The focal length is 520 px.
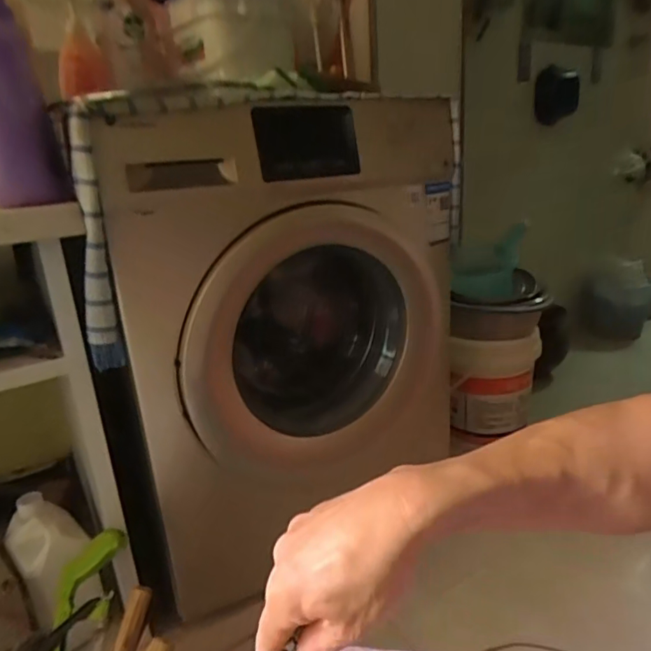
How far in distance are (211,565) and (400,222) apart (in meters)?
0.674

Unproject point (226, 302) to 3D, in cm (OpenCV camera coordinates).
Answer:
(-14.6, -3.5, 77.5)

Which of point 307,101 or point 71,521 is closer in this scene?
point 307,101

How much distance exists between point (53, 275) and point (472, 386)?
3.456 ft

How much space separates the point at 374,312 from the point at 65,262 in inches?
22.21

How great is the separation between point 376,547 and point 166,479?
635 mm

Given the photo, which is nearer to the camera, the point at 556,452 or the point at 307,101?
the point at 556,452

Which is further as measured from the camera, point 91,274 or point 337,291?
point 337,291

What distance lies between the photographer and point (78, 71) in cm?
90.2

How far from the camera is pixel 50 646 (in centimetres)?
71.6

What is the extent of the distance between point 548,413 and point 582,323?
0.424 meters

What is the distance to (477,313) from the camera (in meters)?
1.257

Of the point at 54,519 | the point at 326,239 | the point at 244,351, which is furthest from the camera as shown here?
the point at 244,351

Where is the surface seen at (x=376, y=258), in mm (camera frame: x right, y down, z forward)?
(87, -112, 867)

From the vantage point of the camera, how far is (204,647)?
3.034 feet

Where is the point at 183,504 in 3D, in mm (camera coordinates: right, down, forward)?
(-233, 294, 871)

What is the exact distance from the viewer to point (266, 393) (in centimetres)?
93.3

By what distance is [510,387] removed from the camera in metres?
1.386

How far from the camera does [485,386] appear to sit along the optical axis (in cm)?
139.0

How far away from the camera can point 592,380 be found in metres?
2.000

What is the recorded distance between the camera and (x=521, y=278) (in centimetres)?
135.0

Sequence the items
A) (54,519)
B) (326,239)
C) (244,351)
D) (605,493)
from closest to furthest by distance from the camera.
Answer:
(605,493) < (326,239) < (54,519) < (244,351)

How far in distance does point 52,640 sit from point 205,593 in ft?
0.850
